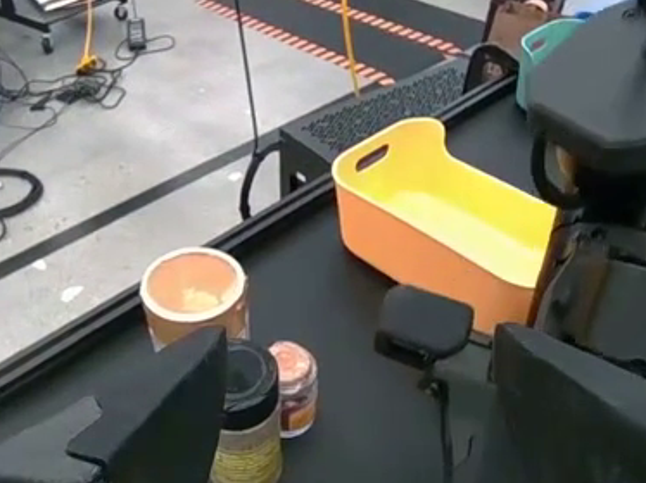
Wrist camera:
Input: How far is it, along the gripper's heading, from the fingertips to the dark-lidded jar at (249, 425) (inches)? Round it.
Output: 5
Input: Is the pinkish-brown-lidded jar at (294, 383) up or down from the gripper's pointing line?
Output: down
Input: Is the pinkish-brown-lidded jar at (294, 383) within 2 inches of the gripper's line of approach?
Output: no
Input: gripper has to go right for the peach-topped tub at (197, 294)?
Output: no
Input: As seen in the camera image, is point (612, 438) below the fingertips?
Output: yes
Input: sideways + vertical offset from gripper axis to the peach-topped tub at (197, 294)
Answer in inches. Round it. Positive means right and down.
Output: [-3, +3]
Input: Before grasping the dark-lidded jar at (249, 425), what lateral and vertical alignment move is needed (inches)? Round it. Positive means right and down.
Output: [-1, +5]
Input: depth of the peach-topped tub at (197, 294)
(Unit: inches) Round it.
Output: 13
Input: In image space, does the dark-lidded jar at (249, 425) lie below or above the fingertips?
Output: below
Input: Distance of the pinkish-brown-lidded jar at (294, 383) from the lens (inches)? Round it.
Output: 13
